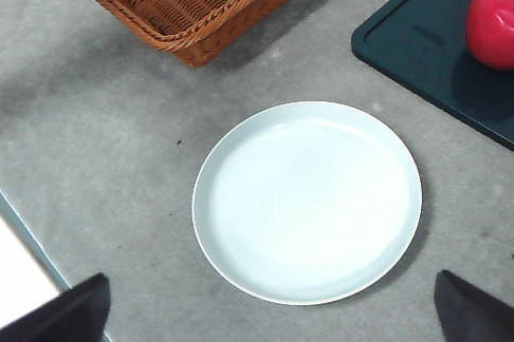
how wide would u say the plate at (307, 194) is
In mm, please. 185 mm, roughly.
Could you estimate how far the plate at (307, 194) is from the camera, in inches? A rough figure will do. It's about 16 in away.
